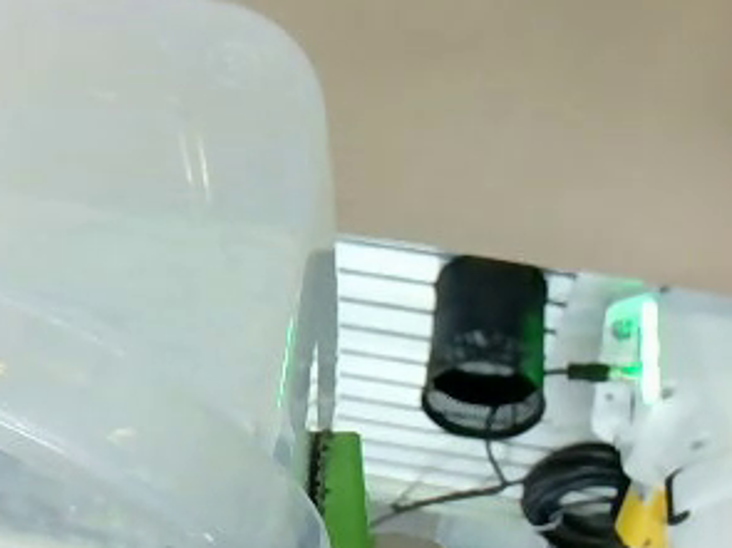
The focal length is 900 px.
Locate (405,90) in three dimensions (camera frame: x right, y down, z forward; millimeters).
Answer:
(16, -71, 346)

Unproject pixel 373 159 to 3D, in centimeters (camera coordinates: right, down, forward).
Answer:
(0.3, -4.7, 37.4)

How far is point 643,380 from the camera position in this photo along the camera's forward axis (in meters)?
0.559

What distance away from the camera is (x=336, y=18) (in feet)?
1.074

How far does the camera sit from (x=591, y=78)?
330mm

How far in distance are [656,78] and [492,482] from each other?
0.546 meters

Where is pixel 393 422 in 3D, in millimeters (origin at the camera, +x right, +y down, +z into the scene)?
(24, 127, 764)

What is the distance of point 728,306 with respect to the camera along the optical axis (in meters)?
0.539

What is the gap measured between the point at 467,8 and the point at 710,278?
6.88 inches

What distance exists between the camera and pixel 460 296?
1.948 ft

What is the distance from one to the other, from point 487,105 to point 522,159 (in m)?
0.031

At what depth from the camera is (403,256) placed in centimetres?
62.1

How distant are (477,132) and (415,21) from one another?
5.6 cm

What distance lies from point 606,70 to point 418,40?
2.84 inches

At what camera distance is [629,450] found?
636mm

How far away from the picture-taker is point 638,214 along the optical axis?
37.6cm

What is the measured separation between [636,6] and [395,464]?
57.7 cm

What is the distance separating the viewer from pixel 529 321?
577mm
